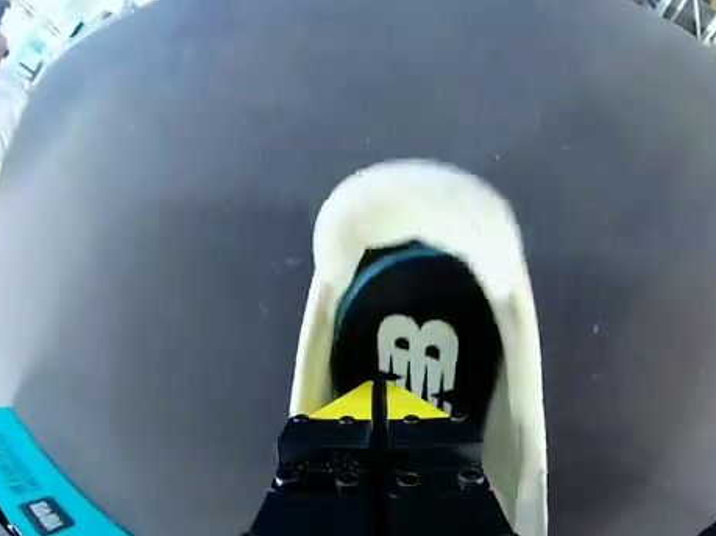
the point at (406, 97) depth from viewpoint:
0.194 m
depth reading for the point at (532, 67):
0.182 m
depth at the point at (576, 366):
0.153 m
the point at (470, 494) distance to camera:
0.056 m
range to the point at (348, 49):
0.208 m
